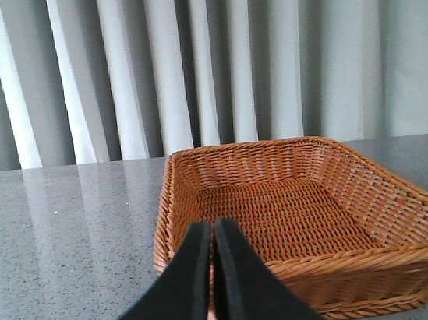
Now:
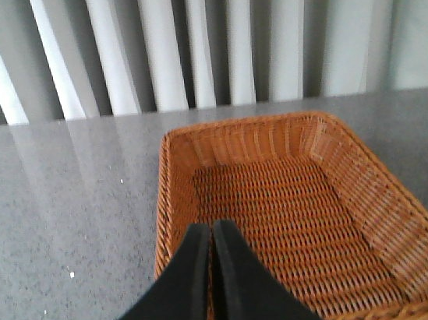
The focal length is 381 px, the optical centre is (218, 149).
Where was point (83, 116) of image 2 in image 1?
[95, 161]
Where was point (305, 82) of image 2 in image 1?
[305, 130]
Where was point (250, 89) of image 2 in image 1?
[253, 134]
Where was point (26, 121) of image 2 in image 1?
[39, 166]
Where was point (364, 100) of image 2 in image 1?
[363, 144]
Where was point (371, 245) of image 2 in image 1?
[373, 237]
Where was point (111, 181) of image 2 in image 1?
[117, 204]
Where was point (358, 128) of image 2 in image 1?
hidden
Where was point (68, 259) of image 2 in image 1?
[69, 259]
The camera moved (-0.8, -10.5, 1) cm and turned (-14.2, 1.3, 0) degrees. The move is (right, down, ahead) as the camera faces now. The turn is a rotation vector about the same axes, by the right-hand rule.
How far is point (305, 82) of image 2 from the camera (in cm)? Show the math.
Match in image 1: (305, 130)
Lens distortion: small
With the camera's turn undone = (305, 130) rotated by (14.2, -1.3, 0) degrees = (300, 32)
Parallax in y = 32 - 82 = -50 px
Pixels from centre = 32 - 149 = -117 px
Depth = (focal length * move down - pixels from centre * move ahead) / parallax = (381 * (-10.5) - (-117) * 1) / (-50) = (-4000.5 - (-117)) / (-50) = -3883.5 / (-50) = 77.7 cm
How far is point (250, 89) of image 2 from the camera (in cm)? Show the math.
Match in image 1: (253, 134)
Lens distortion: small
With the camera's turn undone = (253, 134) rotated by (14.2, -1.3, 0) degrees = (246, 37)
Parallax in y = 37 - 89 = -52 px
Pixels from centre = 37 - 149 = -112 px
Depth = (focal length * move down - pixels from centre * move ahead) / parallax = (381 * (-10.5) - (-112) * 1) / (-52) = (-4000.5 - (-112)) / (-52) = -3888.5 / (-52) = 74.8 cm
